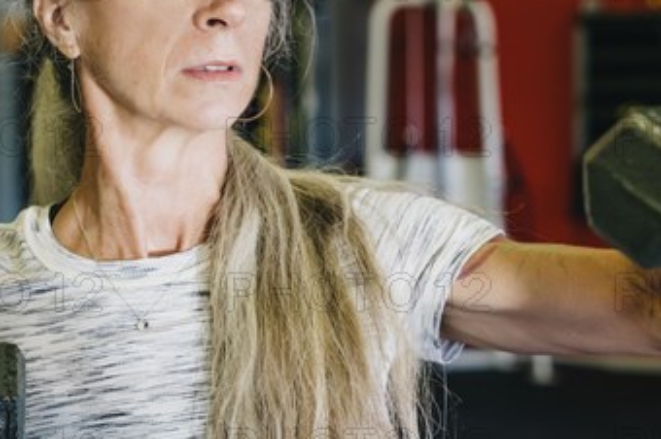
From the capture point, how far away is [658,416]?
4511 mm

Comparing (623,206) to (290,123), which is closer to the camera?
(623,206)

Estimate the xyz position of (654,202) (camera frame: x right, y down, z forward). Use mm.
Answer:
(178, -9, 620)

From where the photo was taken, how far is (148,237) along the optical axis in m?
1.13

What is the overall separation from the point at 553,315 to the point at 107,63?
18.8 inches

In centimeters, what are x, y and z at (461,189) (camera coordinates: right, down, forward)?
(55, -13, 476)

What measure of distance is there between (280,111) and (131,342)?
103 inches

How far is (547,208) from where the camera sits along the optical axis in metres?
5.43

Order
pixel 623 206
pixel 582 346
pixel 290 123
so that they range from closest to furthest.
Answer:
pixel 623 206 < pixel 582 346 < pixel 290 123

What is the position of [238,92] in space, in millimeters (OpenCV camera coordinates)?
(-83, -115, 1040)

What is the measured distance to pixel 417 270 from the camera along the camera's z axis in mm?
1082

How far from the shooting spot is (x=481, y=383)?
520 cm

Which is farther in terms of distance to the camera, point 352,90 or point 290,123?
point 352,90

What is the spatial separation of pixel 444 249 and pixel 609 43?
442 centimetres

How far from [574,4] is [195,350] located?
4.70 metres

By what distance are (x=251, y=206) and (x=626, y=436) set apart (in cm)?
342

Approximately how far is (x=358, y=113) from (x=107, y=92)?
175 inches

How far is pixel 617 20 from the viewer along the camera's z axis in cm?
518

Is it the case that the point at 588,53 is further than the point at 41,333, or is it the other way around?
the point at 588,53

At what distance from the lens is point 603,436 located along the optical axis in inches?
167

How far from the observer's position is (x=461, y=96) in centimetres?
558

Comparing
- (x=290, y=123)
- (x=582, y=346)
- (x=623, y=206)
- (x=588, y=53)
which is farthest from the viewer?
(x=588, y=53)

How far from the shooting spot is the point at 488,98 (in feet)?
15.5
